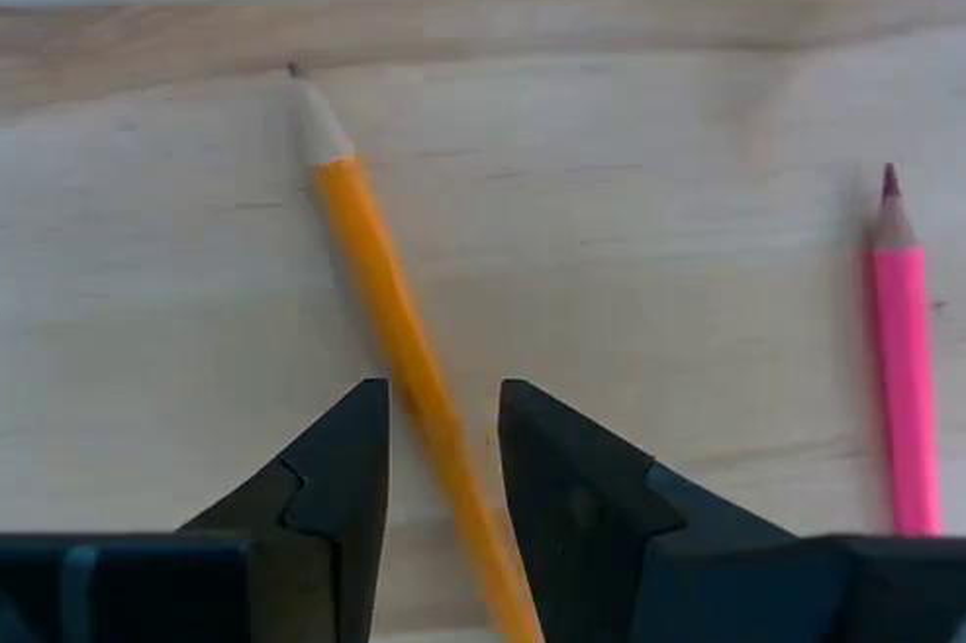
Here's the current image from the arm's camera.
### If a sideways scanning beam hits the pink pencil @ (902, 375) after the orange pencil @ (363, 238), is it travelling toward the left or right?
right

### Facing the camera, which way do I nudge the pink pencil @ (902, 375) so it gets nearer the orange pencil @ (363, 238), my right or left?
right

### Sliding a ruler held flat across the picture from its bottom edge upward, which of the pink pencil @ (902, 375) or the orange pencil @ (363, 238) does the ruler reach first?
the pink pencil

